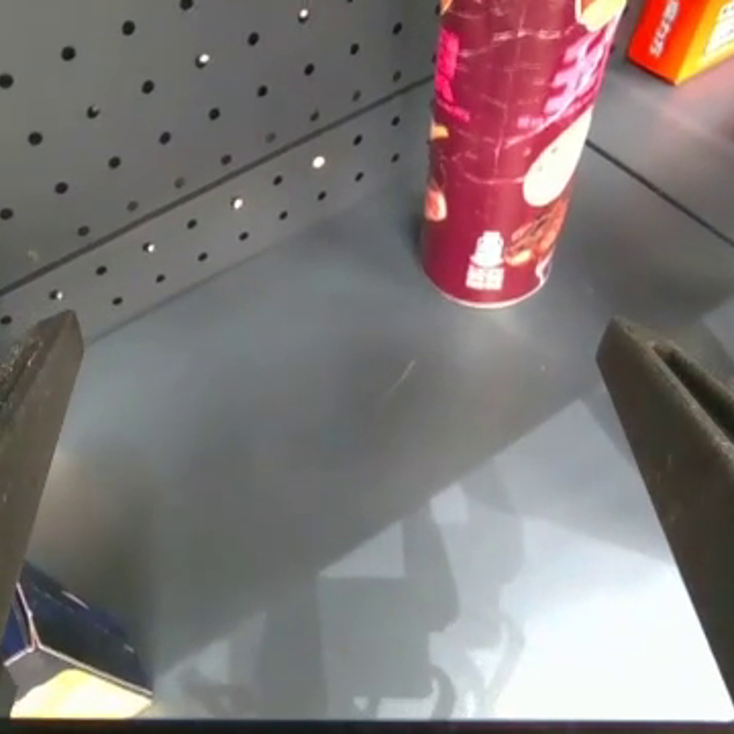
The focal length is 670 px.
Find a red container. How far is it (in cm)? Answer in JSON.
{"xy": [520, 47], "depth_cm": 21.8}
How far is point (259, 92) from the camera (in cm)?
29.6
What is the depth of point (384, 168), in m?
0.367
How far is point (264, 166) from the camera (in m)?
0.322
